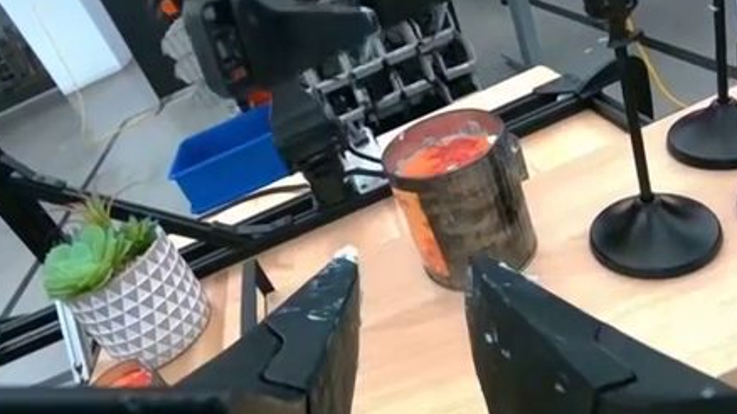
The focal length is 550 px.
Query: In terms of depth, which comes first from the camera: the spot at (354, 71) or the spot at (387, 369)?
Result: Closer: the spot at (387, 369)
Query: Which has the lower depth value, the spot at (394, 90) or the spot at (22, 29)?
Result: It's the spot at (394, 90).
Query: camera to the spot at (527, 56) distance pls
Give it in cm.
Result: The spot at (527, 56) sits about 271 cm away.
Query: Pick the farther one: the spot at (91, 15) or the spot at (209, 138).
Result: It's the spot at (91, 15).
Query: Estimate how far the spot at (209, 138) lies from the spot at (22, 29) in the physical scene. Give it in cm.
Result: That's roughly 320 cm.
